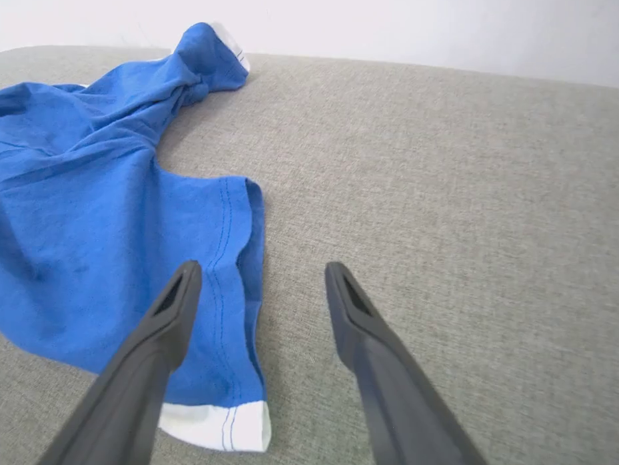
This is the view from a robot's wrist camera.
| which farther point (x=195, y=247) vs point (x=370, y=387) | point (x=195, y=247) |
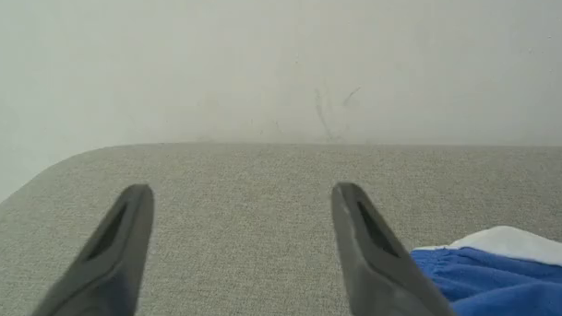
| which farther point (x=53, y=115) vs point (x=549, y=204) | point (x=53, y=115) |
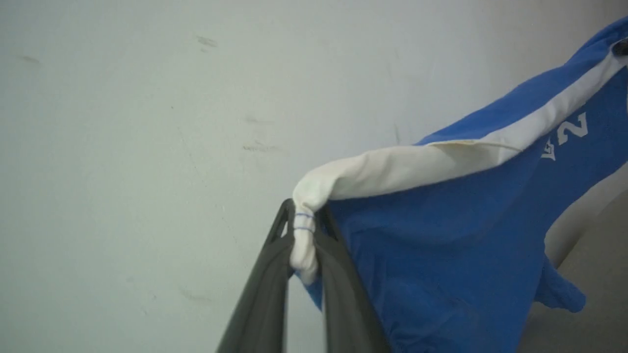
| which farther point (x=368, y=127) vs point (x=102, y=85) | point (x=368, y=127) |
